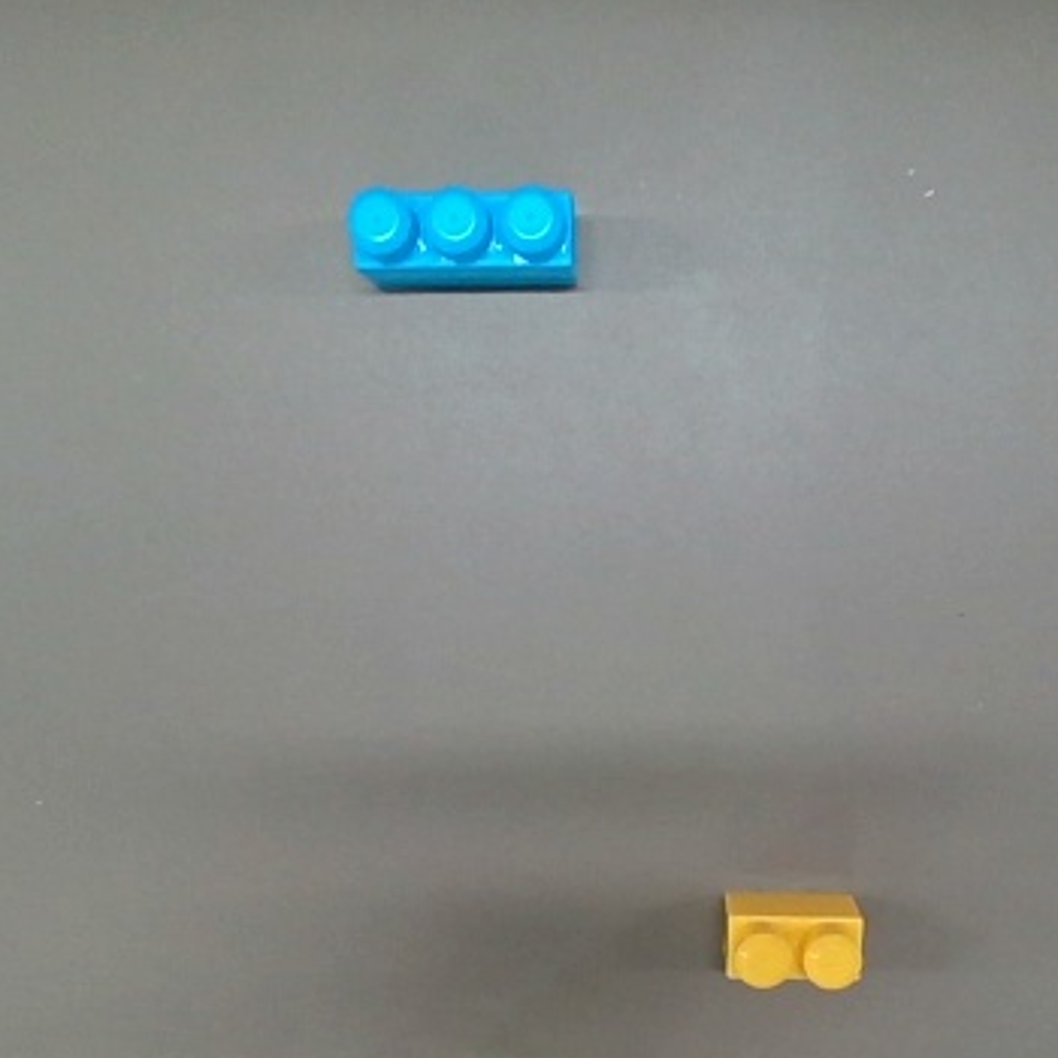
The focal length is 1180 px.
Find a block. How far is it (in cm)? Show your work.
Pixel: (415, 237)
Endpoints: (352, 237), (575, 237)
Apparent size = 575 - 352 = 223 px
Physical size ≈ 9.4 cm
Depth = focal length * physical size / apparent size = 1180 * 9.4 / 223 = 49.7 cm
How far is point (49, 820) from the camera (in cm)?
58.5
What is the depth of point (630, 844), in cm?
57.8
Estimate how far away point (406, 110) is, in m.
0.525
